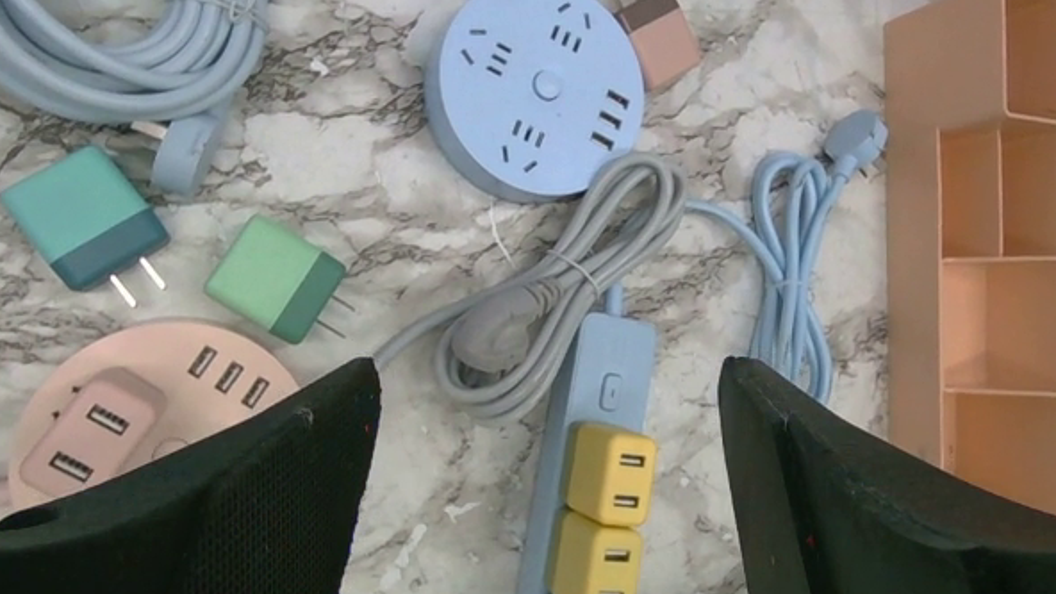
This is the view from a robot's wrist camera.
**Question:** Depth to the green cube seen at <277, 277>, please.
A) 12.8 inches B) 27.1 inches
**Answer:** A

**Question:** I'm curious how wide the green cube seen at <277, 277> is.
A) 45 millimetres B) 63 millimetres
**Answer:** A

